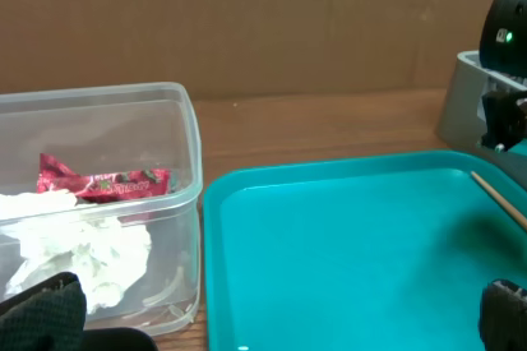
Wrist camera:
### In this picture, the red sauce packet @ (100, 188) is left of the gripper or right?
left

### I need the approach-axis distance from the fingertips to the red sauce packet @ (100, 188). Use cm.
about 22 cm

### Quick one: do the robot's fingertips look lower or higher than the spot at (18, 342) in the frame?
higher

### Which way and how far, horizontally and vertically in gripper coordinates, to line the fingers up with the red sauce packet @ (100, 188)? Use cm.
15 cm to the left, 11 cm down

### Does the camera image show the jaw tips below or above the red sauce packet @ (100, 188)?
below

